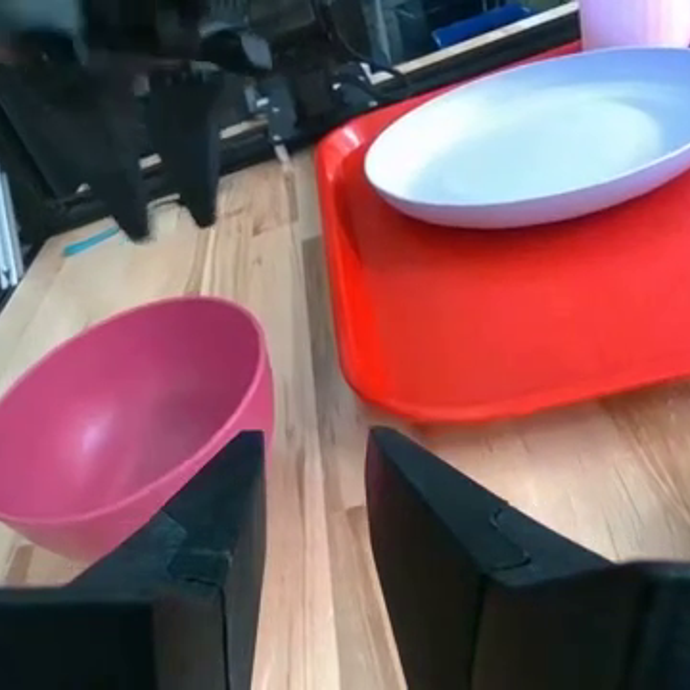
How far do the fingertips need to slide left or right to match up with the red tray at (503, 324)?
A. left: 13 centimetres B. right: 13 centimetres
B
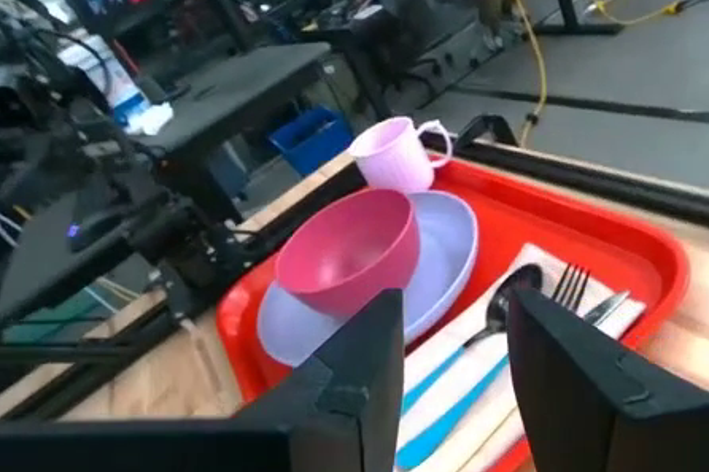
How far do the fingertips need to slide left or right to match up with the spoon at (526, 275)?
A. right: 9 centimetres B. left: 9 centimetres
A
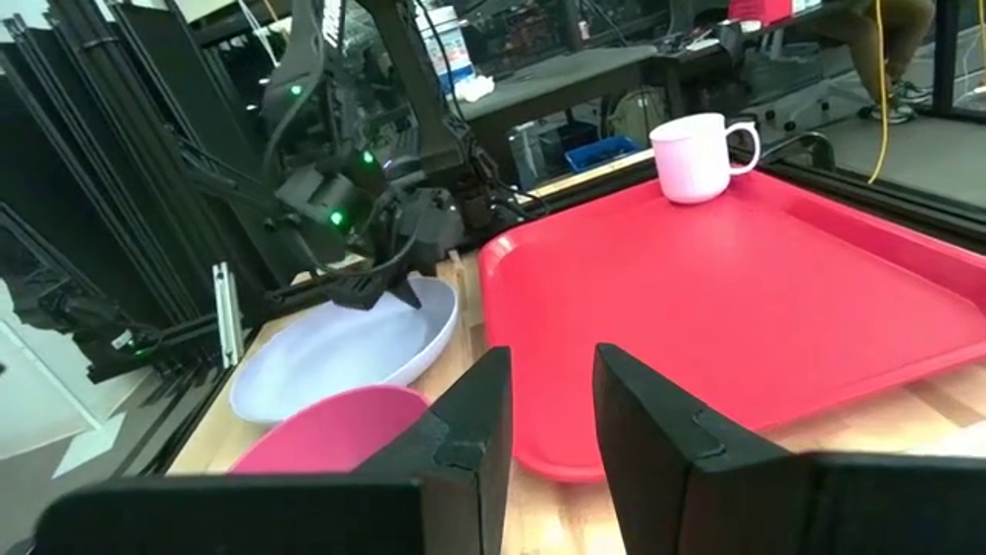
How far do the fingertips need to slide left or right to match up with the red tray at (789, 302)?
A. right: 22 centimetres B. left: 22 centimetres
A
